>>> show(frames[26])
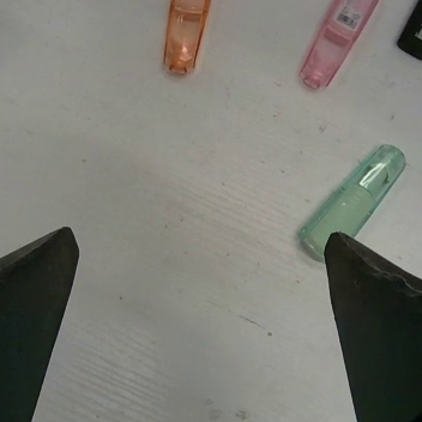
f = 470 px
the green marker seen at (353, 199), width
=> 0.026 m
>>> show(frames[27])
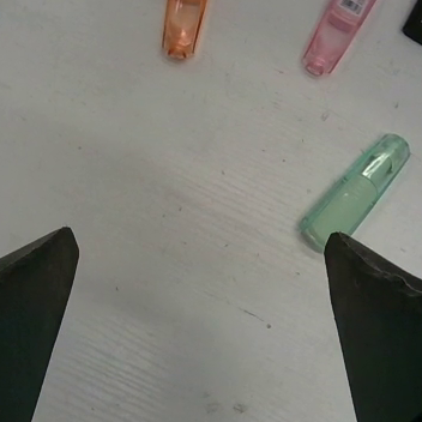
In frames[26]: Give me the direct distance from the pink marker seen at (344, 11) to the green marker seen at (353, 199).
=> 0.123 m
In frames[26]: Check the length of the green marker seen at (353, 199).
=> 0.086 m
